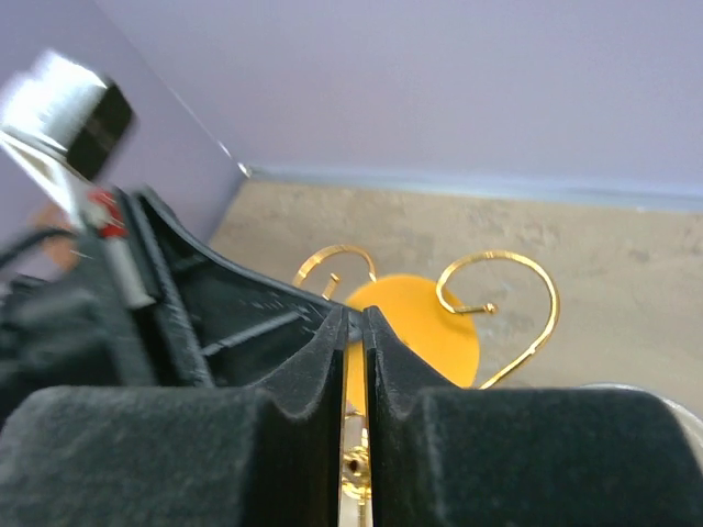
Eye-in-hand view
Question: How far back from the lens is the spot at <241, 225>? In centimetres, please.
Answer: 82.5 cm

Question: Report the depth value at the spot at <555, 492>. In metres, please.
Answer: 0.030 m

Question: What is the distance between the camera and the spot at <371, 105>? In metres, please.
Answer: 0.619 m

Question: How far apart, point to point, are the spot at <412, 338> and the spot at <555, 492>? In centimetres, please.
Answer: 18.7 cm

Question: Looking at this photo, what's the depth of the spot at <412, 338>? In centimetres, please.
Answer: 21.6 cm

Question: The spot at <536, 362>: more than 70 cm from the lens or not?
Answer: no

